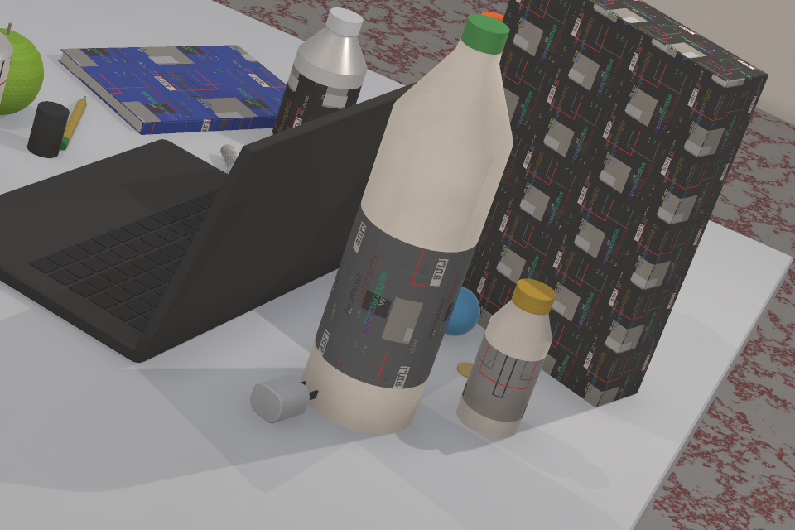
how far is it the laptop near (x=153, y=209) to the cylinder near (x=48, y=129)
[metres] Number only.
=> 0.12
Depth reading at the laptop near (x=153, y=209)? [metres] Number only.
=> 1.85
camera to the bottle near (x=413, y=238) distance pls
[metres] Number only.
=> 1.60
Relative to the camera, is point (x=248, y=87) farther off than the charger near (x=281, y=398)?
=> Yes.
